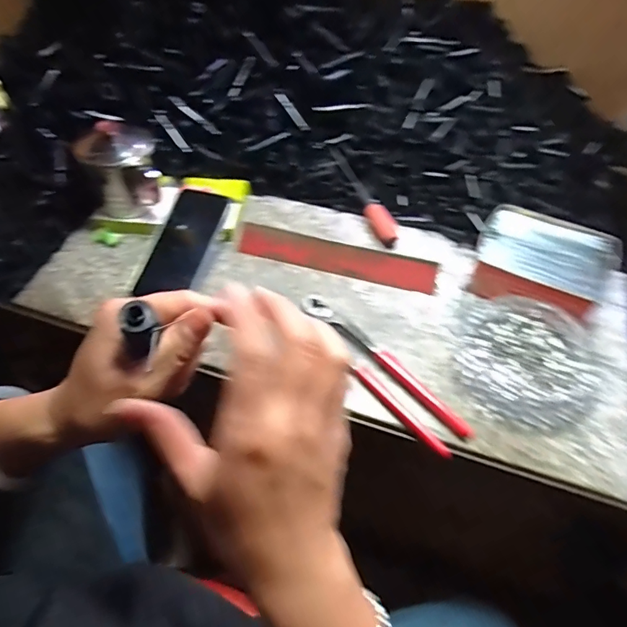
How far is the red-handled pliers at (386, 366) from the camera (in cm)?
44.2
